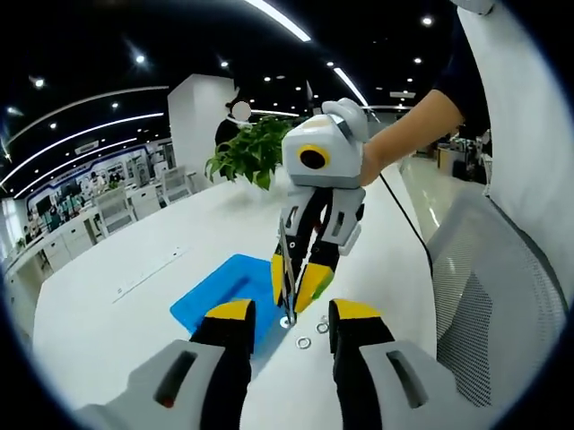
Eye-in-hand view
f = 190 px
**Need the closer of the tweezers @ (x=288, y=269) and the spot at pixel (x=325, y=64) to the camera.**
The tweezers @ (x=288, y=269).

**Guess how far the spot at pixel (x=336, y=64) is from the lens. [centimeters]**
302.2 cm.

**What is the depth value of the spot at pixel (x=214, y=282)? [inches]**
11.1 in.

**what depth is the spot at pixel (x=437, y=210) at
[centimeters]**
236.5 cm.

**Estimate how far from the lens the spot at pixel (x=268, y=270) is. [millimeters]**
305 mm.

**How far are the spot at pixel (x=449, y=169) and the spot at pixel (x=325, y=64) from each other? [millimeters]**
4180 mm.

